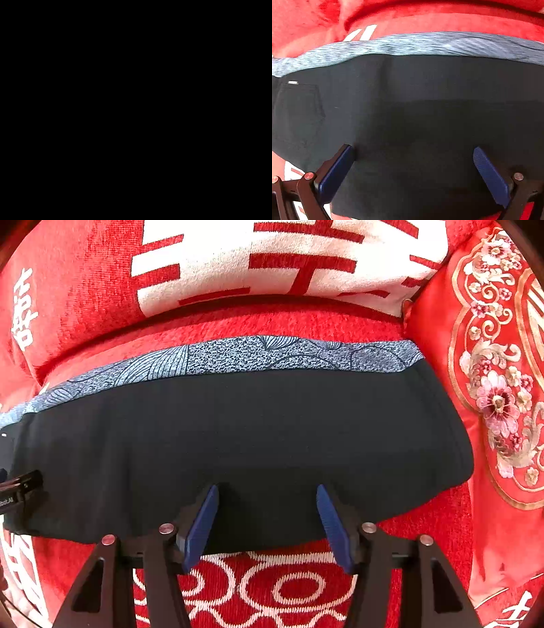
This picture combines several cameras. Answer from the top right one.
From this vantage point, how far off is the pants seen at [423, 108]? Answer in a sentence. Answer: From the lens, the pants seen at [423, 108] are about 135 mm away.
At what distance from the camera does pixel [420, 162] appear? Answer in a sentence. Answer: Pixel [420, 162] has a depth from the camera of 123 mm.
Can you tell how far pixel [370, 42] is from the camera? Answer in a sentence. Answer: The picture puts pixel [370, 42] at a depth of 150 mm.
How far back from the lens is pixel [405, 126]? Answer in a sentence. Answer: Along the camera's viewing axis, pixel [405, 126] is 134 mm out.
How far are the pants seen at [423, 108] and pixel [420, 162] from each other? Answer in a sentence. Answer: The 3D distance between the pants seen at [423, 108] and pixel [420, 162] comes to 50 mm.
